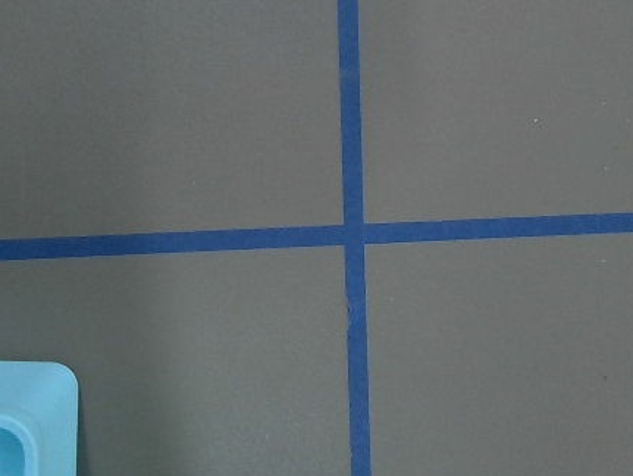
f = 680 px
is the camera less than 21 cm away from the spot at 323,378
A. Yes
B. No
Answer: B. No
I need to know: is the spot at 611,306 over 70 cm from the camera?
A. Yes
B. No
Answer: B. No
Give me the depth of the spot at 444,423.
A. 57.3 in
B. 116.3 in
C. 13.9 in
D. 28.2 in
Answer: C. 13.9 in
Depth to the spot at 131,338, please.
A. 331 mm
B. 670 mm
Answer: A. 331 mm
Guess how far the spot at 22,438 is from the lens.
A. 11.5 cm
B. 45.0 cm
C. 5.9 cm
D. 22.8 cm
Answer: D. 22.8 cm
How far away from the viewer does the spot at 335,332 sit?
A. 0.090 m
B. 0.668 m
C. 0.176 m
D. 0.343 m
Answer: D. 0.343 m
